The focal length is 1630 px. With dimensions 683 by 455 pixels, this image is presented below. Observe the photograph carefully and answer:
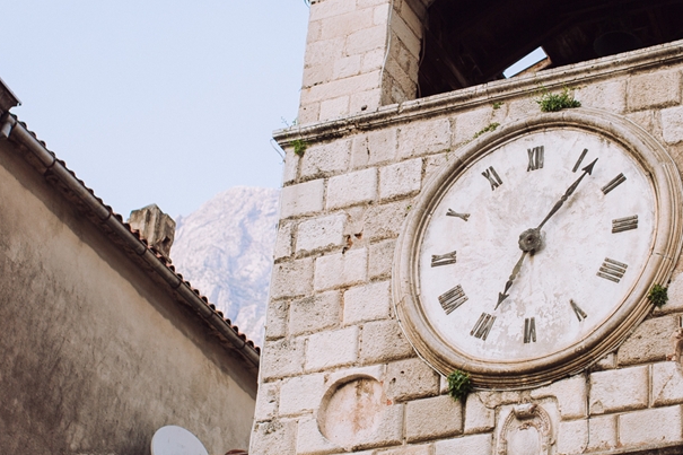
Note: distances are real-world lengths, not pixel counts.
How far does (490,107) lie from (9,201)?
631 centimetres

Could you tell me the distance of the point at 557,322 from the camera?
8.75 m

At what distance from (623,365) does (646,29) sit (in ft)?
13.3

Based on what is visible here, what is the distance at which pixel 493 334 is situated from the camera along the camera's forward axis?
889 cm

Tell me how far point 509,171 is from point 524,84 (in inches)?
22.8

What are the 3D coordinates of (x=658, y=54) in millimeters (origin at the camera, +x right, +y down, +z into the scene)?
(1825, -993, 9262)

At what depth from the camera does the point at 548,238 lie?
358 inches

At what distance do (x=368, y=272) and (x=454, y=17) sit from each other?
2.99 m

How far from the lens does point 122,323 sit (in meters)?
15.7

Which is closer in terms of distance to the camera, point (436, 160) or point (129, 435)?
point (436, 160)

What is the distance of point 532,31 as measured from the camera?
469 inches

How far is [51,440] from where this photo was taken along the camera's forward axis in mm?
14364

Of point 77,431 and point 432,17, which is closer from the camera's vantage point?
point 432,17

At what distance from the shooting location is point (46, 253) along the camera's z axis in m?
14.9

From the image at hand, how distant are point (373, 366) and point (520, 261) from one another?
1.02 meters

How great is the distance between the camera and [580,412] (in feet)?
27.4

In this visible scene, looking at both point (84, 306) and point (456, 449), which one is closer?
point (456, 449)

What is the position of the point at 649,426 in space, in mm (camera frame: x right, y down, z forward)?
(1544, 996, 8116)

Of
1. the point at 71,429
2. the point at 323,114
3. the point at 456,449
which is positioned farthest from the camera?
the point at 71,429

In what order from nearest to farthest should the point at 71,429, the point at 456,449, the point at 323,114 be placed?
the point at 456,449
the point at 323,114
the point at 71,429

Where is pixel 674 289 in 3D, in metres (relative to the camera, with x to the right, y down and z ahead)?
(1.75, 0.33, 8.49)

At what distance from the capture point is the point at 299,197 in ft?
33.3

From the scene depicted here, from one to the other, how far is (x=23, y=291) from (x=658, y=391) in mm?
7737
